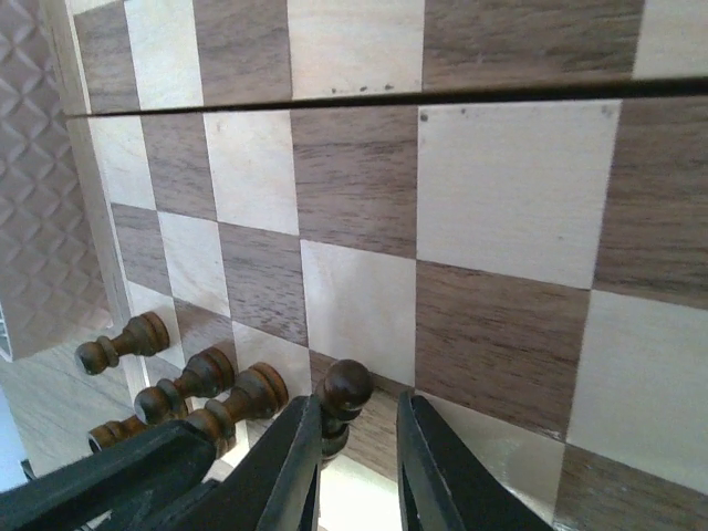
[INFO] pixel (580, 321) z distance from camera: 0.069 metres
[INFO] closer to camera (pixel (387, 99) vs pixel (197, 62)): pixel (387, 99)
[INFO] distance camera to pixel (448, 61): 0.070 metres
